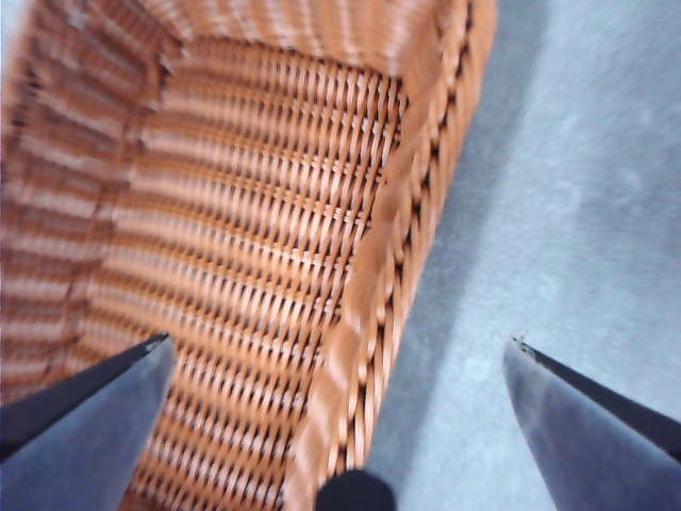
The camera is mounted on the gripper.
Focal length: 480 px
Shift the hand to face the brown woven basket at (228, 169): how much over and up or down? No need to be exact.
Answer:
The offset is 6cm left and 3cm up.
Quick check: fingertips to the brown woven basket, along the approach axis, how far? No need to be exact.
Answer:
12cm.
